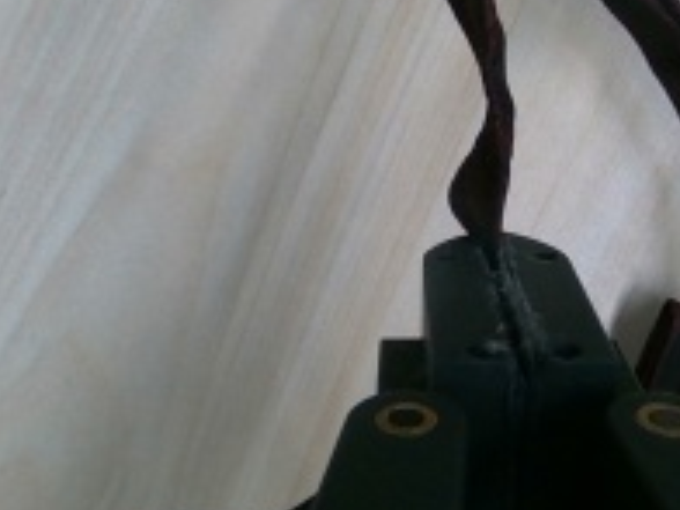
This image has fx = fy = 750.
Along the camera's viewing axis, the point at 154,279 is 18.0 centimeters out.
Relative to the camera, the point at 29,393 sits at a depth of 18.2 centimeters.
The point at 102,147 has a depth from the camera of 17.9 centimeters.
Weighing the point at 313,22 against the point at 643,411 for camera distance, the nearer is the point at 643,411.
